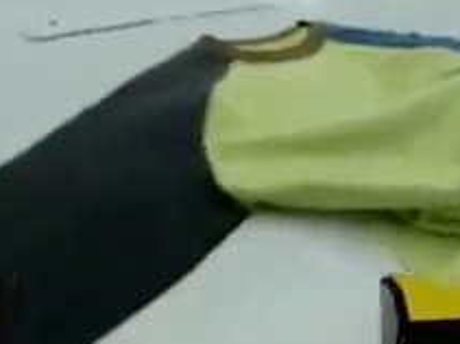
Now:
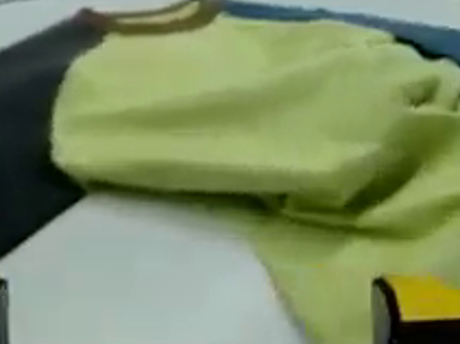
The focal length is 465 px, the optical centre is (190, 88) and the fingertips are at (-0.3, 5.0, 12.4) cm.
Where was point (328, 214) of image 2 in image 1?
[452, 225]
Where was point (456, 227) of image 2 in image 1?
out of view
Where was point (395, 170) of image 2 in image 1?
out of view
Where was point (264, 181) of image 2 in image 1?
[401, 199]
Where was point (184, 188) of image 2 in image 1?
[336, 206]
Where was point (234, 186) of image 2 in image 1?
[377, 203]
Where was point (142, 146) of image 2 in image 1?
[297, 170]
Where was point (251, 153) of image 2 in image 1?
[388, 174]
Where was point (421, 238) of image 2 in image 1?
out of view
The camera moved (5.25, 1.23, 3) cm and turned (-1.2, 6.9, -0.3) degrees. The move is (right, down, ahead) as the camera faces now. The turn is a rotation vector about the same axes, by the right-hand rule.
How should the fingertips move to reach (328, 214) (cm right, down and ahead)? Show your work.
In image 1: (452, 225)
Lens distortion: too large to triangulate
Depth by eye ~ 21.2 cm
Right of the camera ~ 6.7 cm
Down from the camera ~ 6.1 cm
Offset = (right, down, depth) - fingertips = (6.7, 6.1, 21.2) - (-0.3, 5.0, 12.4) = (7.0, 1.1, 8.8) cm
Between the fingers? no
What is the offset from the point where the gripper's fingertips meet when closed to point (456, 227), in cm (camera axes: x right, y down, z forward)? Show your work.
In image 1: out of view, so can't triangulate
Depth by eye ~ 19.8 cm
Right of the camera ~ 13.4 cm
Down from the camera ~ 7.0 cm
Offset = (right, down, depth) - fingertips = (13.4, 7.0, 19.8) - (-0.3, 5.0, 12.4) = (13.7, 2.0, 7.4) cm
Between the fingers? no
